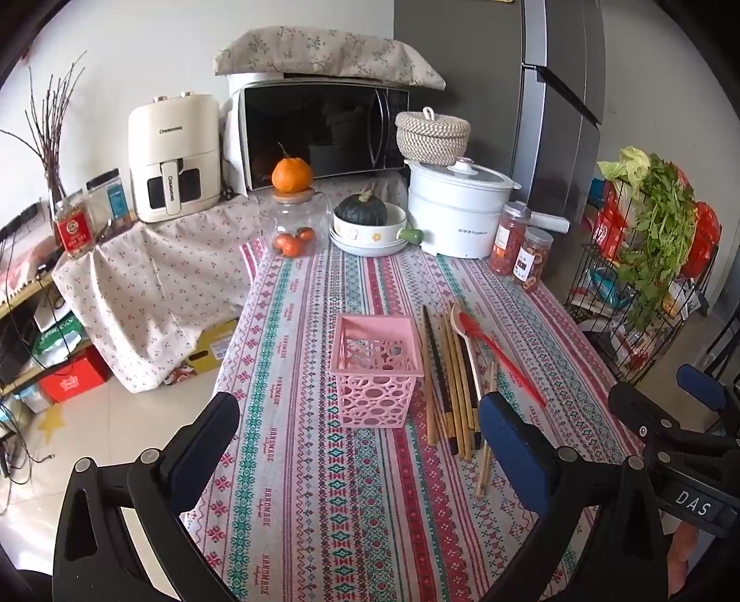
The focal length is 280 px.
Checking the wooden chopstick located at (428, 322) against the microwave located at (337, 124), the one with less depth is the wooden chopstick.
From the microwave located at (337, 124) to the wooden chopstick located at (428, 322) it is 0.533m.
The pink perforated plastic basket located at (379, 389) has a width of 0.077m.
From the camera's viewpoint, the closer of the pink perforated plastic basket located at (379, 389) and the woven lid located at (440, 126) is the pink perforated plastic basket.
